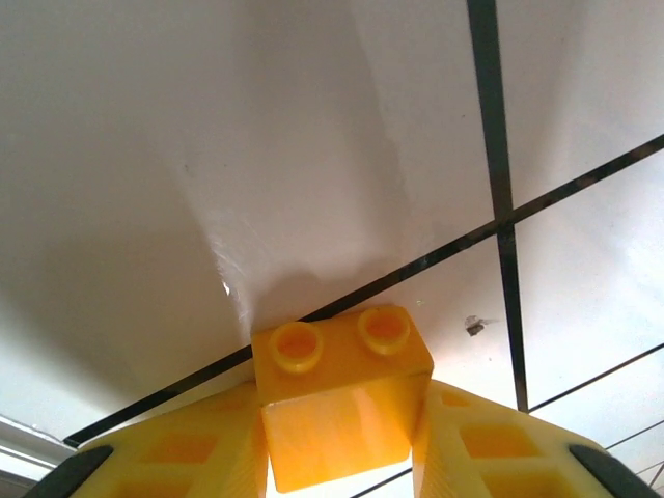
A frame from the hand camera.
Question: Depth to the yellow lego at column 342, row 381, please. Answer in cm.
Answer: 7.3cm.

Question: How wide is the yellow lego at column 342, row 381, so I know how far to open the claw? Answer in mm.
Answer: 31mm.

